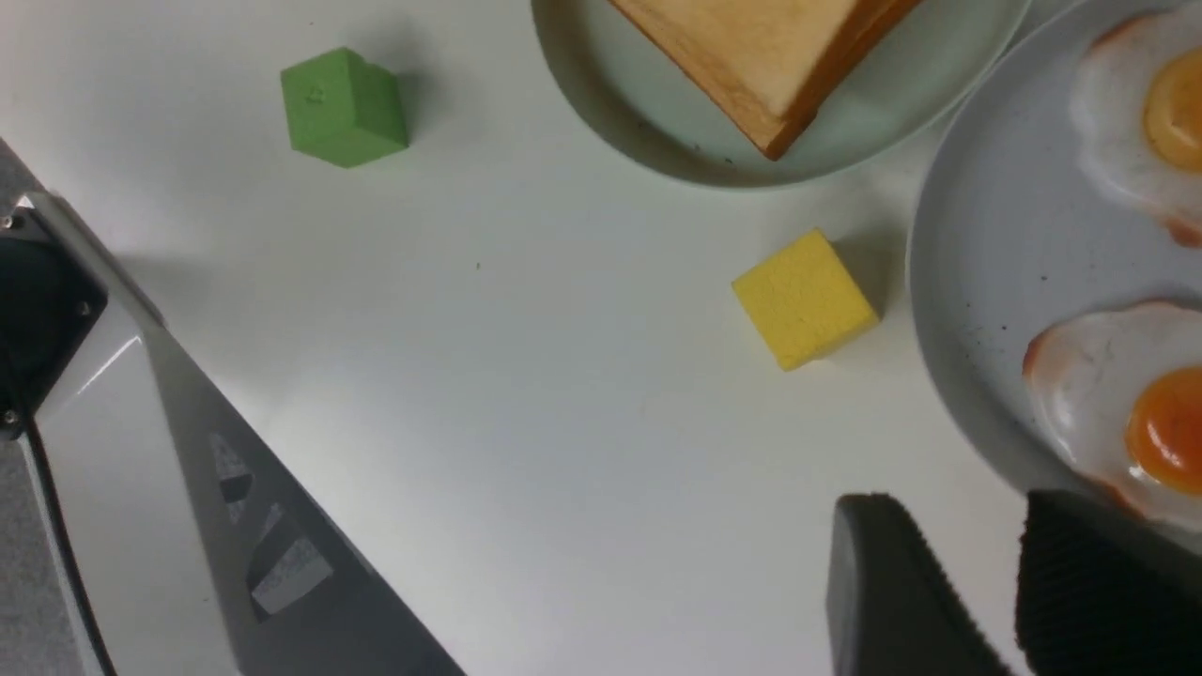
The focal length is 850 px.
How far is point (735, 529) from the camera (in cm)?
32.1
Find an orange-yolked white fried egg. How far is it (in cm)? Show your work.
Position in the image: (1112, 364)
Endpoints: (1112, 312), (1112, 494)
Size in pixels = 494 - 312 = 182 px
Real size: about 5.8 cm
Depth = focal length * real size / size in pixels = 850 * 5.8 / 182 = 27.1 cm
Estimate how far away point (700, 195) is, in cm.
33.1
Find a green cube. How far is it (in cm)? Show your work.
Position in the image: (340, 90)
Endpoints: (333, 50), (353, 166)
Size in pixels = sqrt((353 - 333)^2 + (166 - 50)^2) = 118 px
Real size: about 4.9 cm
Depth = focal length * real size / size in pixels = 850 * 4.9 / 118 = 35.3 cm
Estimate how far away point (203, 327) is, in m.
0.42
